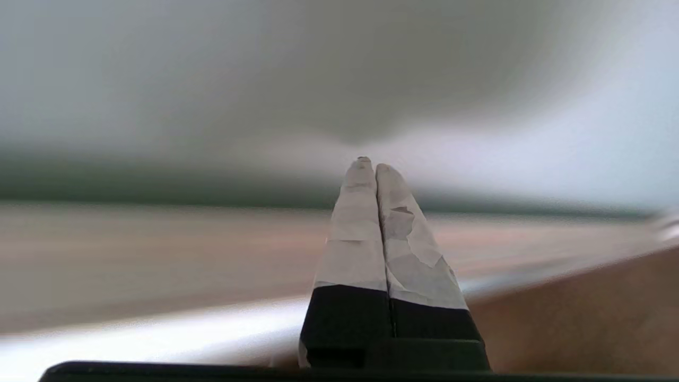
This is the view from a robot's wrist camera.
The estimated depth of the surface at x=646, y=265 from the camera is sixty-two centimetres.
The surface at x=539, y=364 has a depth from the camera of seventy-four centimetres.
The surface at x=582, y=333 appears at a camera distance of sixty-nine centimetres.
